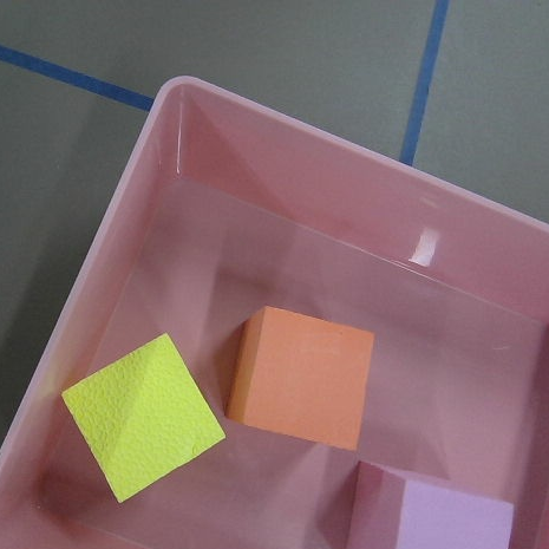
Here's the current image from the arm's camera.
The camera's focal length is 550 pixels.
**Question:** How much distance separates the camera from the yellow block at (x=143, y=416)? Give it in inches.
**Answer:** 10.8

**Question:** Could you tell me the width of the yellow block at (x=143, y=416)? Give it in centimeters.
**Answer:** 6.1

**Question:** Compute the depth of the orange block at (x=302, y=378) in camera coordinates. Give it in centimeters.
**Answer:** 28.5

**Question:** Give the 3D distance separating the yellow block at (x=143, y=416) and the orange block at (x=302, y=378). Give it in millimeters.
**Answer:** 84

